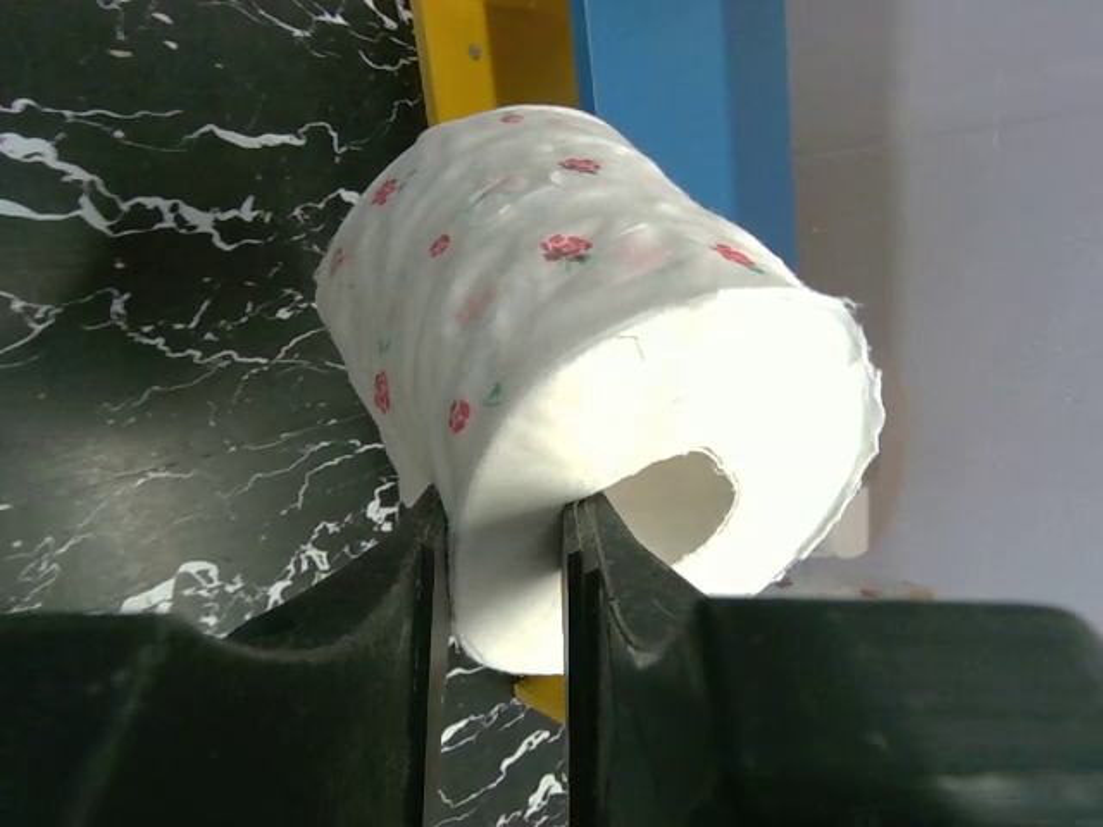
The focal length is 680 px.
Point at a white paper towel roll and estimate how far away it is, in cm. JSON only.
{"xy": [560, 335], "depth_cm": 11.5}
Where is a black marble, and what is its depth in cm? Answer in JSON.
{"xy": [193, 469], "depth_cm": 35.2}
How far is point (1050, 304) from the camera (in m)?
0.509
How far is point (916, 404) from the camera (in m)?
0.590
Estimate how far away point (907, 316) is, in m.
0.577
